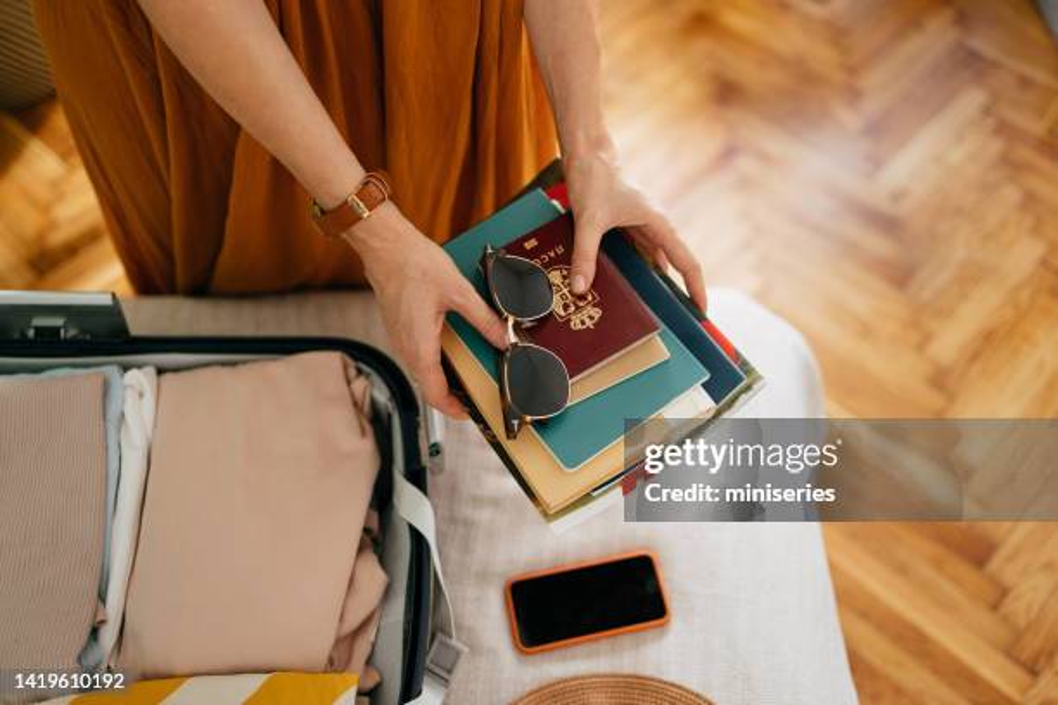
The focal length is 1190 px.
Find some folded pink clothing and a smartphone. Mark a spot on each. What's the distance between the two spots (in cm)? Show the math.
Folded pink clothing: at (256, 522), depth ≈ 104.2 cm
Smartphone: at (586, 602), depth ≈ 116.7 cm
Gap in the image plane ≈ 31.0 cm
Depth gap = 116.7 − 104.2 = 12.5 cm
Straight-line distance = √(gap in the image plane² + depth gap²) = √(31.0² + 12.5²) = 33.4 cm
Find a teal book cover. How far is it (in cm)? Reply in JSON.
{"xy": [597, 408], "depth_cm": 98.4}
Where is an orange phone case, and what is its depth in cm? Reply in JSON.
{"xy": [586, 636], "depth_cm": 114.8}
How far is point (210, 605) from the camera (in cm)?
100.6
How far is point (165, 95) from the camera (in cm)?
105.5
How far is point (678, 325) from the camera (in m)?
1.043
